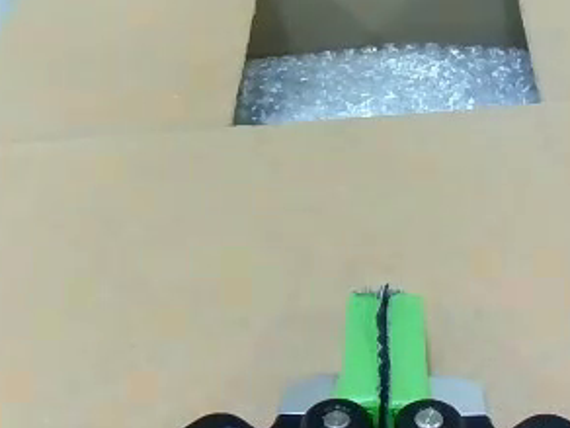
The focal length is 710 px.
Depth to pixel 266,151, please. Measure in centimeters.
Answer: 20.4
what depth is pixel 86,22 at
Measure in centimeters.
Answer: 29.1
does pixel 391,296 exceed 8 cm in distance from the camera
Answer: yes
how far away is pixel 0,104 from pixel 86,22
Measure in centimeters.
Answer: 5.5
What depth would a depth sensor at the camera report for pixel 547,384? Measure in centimeters.
Answer: 14.5
how far apart pixel 391,296 and pixel 383,0
Measure in centimeters.
Answer: 22.0
which of pixel 383,0 and pixel 0,104 does the camera see from farther away
Answer: pixel 383,0
